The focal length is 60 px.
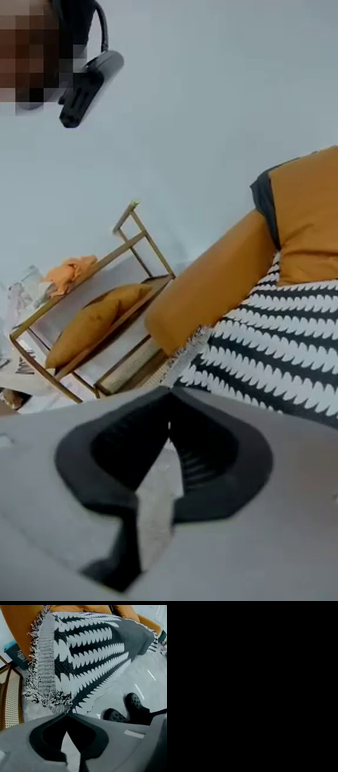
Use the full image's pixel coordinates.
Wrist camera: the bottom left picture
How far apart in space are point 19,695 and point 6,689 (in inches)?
5.05

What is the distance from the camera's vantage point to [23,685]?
1.290ft

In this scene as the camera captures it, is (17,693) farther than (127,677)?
No

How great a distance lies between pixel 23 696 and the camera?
1.196ft

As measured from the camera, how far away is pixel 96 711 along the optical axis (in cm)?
38.7

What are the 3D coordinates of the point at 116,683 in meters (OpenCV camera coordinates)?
(0.246, -0.034, 0.475)

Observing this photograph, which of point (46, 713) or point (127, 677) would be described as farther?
point (127, 677)

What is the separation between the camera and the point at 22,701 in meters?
0.350

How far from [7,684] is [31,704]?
213mm

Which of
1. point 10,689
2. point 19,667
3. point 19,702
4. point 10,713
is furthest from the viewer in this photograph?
point 19,667

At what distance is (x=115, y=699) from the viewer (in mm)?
428

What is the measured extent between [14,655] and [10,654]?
0.026 m

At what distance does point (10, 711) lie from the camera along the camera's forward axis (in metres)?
0.212

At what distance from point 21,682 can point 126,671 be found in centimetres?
91.3

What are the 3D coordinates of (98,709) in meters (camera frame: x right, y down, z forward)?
(0.090, 0.128, 0.391)

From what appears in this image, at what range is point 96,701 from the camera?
1.350ft

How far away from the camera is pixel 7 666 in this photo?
0.252 meters
